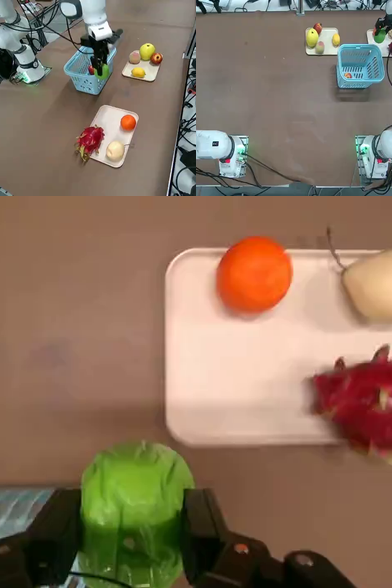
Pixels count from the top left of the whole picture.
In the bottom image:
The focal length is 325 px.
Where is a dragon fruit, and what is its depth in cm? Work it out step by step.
Position in the image: (373, 405)
Edges: (365, 361), (365, 450)
Apparent span = 450 - 361 = 89 px
Actual span ≈ 9.1 cm
Depth = focal length · actual span / apparent span = 325 · 9.1 / 89 = 33.2 cm
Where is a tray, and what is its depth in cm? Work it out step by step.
Position in the image: (253, 392)
Edges: (292, 249), (292, 444)
Apparent span = 444 - 249 = 195 px
Actual span ≈ 22.6 cm
Depth = focal length · actual span / apparent span = 325 · 22.6 / 195 = 37.7 cm
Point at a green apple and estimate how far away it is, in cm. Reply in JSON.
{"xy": [134, 507], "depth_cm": 12.1}
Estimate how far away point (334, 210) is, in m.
0.368
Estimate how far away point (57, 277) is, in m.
0.363
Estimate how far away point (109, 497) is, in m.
0.122
